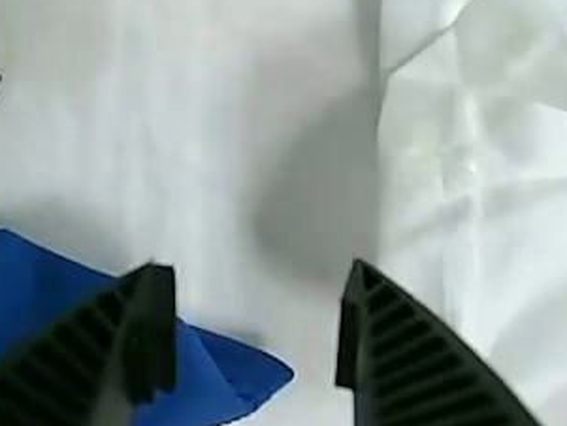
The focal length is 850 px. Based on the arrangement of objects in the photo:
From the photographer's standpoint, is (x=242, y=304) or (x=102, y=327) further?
(x=242, y=304)

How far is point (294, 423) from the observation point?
0.672ft

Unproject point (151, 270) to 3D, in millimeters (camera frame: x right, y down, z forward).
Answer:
(-20, 9, 131)

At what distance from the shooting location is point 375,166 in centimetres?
18.3

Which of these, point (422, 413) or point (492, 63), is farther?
point (492, 63)

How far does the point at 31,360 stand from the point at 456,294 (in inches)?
4.42

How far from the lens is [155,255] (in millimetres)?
188

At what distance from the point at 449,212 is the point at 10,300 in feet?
0.305

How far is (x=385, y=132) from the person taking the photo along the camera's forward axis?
0.587ft

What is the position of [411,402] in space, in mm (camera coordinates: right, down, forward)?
(14, 22, 102)

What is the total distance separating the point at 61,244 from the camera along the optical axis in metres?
0.185

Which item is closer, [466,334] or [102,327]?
[102,327]

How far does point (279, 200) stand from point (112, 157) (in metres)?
0.037

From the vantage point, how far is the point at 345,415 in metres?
0.205

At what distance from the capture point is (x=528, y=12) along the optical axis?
172 mm

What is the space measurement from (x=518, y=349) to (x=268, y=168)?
0.071 meters

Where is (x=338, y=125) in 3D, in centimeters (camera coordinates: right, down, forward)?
(1.1, -1.8, 18.0)

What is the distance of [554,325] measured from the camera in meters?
0.199

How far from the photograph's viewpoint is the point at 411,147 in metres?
0.181
